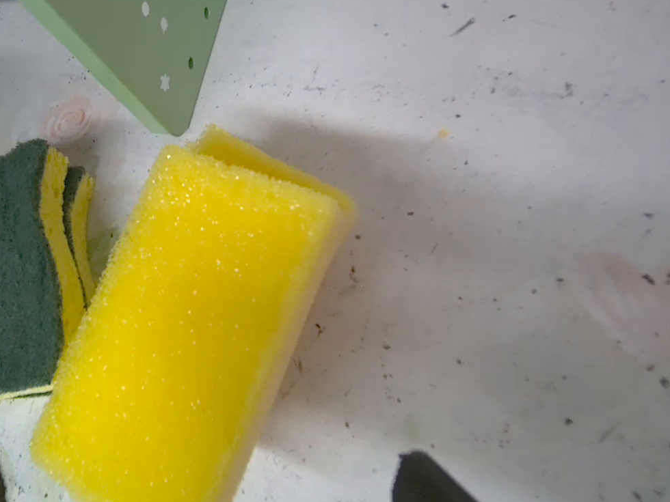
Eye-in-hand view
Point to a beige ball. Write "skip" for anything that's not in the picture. skip
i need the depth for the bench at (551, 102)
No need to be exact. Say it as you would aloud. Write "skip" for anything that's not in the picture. Twenty-two centimetres
